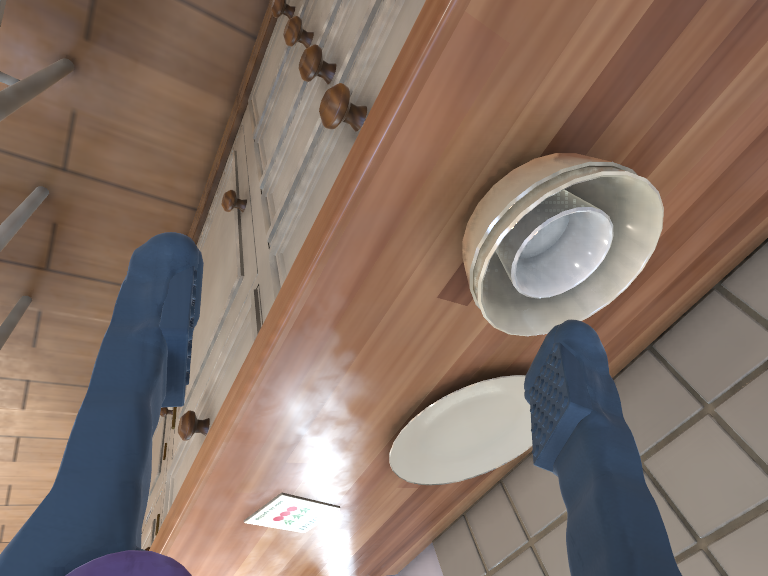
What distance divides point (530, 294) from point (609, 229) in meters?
0.074

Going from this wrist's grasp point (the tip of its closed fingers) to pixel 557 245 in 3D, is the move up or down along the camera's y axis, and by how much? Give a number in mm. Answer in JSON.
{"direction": "up", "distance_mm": 45}

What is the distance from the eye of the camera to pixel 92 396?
0.243 ft

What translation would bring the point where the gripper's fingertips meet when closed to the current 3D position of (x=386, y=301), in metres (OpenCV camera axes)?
(0.004, 0.003, 0.272)

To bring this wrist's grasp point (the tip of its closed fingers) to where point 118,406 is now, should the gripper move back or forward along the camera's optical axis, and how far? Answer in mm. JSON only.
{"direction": "back", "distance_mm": 63}

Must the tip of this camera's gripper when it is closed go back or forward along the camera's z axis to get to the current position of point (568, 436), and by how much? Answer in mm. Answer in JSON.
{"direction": "back", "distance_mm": 29}

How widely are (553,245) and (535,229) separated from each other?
8.4 cm

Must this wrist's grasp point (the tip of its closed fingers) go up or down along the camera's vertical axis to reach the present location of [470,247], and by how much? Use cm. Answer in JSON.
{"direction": "up", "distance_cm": 3.9}

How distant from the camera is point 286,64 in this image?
2.417 feet

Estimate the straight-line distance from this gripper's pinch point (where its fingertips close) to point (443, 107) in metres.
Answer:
0.219

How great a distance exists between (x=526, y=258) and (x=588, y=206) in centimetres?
8.4

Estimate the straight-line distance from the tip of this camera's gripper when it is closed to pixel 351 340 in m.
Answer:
0.297

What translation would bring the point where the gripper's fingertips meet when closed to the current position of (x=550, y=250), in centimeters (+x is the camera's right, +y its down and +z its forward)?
(14.6, -4.1, 25.1)

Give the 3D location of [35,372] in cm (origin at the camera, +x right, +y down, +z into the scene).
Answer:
(-114.1, 27.7, 146.5)

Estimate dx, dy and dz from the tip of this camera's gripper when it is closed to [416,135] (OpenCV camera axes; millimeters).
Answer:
(25, -116, 177)

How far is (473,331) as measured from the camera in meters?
0.470

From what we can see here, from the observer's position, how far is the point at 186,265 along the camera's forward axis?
111 mm

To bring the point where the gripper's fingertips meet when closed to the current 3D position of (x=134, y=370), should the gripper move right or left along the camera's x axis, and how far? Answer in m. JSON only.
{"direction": "left", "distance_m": 0.043}

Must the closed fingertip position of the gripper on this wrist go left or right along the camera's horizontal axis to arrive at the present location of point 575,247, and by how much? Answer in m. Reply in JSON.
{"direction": "right", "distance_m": 0.160}

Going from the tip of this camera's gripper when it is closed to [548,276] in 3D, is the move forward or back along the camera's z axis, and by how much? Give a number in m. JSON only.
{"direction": "forward", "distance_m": 0.238}
